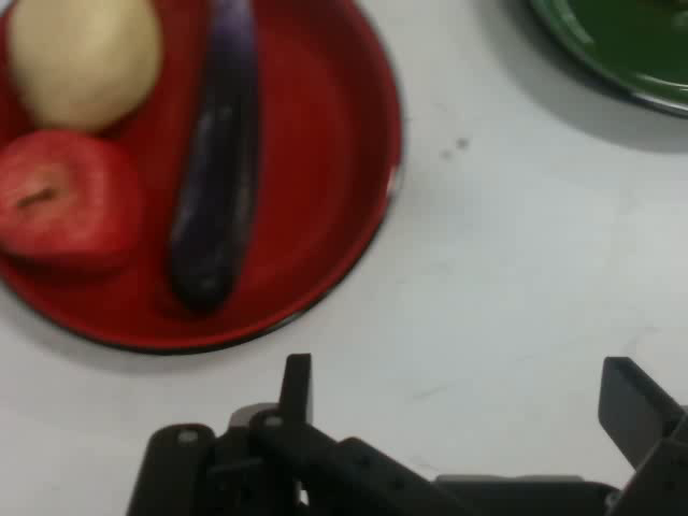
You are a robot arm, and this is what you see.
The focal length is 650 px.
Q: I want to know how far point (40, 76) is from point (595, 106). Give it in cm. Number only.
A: 30.5
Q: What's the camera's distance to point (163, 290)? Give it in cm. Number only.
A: 35.8
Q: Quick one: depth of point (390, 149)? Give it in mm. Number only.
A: 347
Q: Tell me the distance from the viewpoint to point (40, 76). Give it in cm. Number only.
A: 33.9
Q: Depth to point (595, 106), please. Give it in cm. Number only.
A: 38.1
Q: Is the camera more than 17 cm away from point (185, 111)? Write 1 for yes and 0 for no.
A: 1
